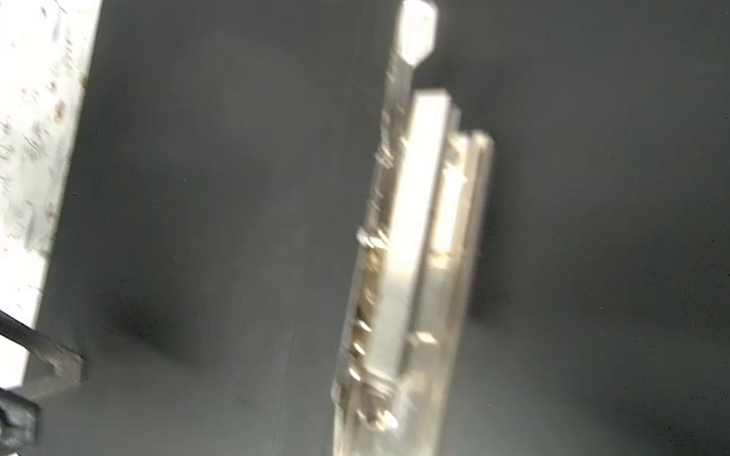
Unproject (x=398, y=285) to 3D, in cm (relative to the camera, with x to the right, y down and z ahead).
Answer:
(0.8, 1.5, 15.2)

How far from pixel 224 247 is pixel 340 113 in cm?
7.3

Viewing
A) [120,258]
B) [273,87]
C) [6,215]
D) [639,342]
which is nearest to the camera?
[639,342]

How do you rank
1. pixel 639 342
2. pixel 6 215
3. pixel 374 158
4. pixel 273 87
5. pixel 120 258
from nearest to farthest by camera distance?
pixel 639 342 → pixel 374 158 → pixel 273 87 → pixel 120 258 → pixel 6 215

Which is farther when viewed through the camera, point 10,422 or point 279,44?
point 279,44

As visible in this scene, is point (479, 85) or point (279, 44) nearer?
point (479, 85)

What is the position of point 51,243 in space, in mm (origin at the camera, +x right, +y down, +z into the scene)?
(-220, 11, 312)

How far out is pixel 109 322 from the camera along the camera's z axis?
0.250 meters

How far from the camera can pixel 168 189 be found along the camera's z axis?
240 mm

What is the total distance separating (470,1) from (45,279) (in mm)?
303

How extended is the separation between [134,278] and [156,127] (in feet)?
0.260

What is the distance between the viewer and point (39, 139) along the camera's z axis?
35.7 cm

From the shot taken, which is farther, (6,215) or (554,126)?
(6,215)

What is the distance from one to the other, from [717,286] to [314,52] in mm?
137

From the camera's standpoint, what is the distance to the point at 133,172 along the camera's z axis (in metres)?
0.261

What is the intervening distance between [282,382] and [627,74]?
0.432ft

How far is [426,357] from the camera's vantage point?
0.154 m

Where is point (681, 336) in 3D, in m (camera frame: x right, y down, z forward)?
(0.062, 0.021, 0.128)

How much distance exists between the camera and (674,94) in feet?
0.443

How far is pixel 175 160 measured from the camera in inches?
9.49

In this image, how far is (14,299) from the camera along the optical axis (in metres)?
0.334

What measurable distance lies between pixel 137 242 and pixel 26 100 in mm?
261

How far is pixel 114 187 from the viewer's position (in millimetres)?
271
